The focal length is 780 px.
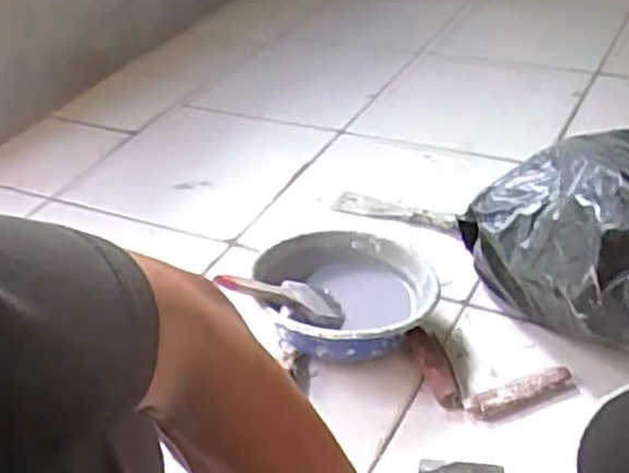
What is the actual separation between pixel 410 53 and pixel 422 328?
2.415 ft

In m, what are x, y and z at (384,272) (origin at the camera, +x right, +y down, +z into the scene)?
(0.078, 0.041, 0.879)

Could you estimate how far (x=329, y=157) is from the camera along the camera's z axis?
1.099 metres

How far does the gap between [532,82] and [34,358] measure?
115.5cm

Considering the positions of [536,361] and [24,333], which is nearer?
[24,333]

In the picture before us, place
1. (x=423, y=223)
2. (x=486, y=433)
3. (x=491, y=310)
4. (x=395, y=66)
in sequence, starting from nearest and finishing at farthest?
1. (x=486, y=433)
2. (x=491, y=310)
3. (x=423, y=223)
4. (x=395, y=66)

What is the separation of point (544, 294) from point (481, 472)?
7.40 inches

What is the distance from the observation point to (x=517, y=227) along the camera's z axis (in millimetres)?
815

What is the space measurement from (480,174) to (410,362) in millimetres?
417

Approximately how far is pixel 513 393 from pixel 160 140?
0.708m

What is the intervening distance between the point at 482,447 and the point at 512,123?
65.2cm

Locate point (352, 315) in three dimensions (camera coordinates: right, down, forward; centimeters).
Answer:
(4.3, 8.9, 86.8)

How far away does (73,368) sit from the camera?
0.846 feet

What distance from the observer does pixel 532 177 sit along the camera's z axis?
857 mm

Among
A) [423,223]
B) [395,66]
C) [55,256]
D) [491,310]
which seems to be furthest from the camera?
[395,66]

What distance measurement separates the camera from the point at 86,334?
27.0 cm

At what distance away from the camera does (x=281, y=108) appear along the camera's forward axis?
1.633 metres

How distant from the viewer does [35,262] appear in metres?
0.272

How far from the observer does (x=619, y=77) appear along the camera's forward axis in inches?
51.14

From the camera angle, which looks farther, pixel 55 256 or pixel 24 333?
pixel 55 256

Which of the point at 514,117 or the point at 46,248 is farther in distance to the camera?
the point at 514,117

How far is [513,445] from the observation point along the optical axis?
28.05 inches

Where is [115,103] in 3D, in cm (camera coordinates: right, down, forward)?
(-34.8, -23.0, 140.2)
